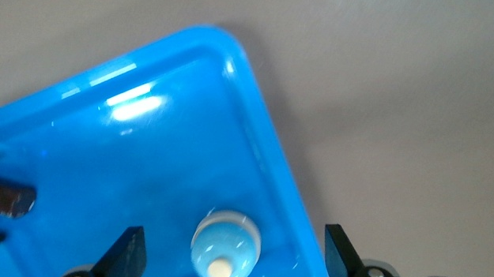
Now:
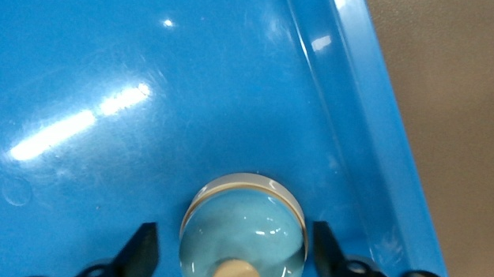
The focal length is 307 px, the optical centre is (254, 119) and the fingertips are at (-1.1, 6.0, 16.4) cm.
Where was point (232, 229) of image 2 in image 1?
[220, 243]
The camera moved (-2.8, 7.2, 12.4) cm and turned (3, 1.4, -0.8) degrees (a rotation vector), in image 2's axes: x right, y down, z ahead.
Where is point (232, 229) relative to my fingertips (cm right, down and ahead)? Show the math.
In image 1: (220, 243)
Lens distortion: small
Without the rotation = (220, 243) rotated by (-3, -1.4, 0.8) degrees = (210, 262)
Disparity in y = 262 - 229 = 33 px
Pixels from centre = 262 - 119 = 143 px
Depth = (focal length · move down - pixels from centre · move ahead) / disparity = (307 · 7.2 - 143 · 12.4) / 33 = (2210.4 - 1773.2) / 33 = 437.2 / 33 = 13.2 cm
Right of the camera = (x - centre x) · depth / focal length = (232 - 254) · 13.2 / 307 = -0.9 cm
Down from the camera = (y - centre y) · depth / focal length = (229 - 119) · 13.2 / 307 = 4.7 cm
From the fingertips = (right, down, depth) - fingertips = (-0.9, 4.7, 13.2) - (-1.1, 6.0, 16.4) = (0.2, -1.3, -3.2) cm
Would closing now pinch that exact spot? maybe
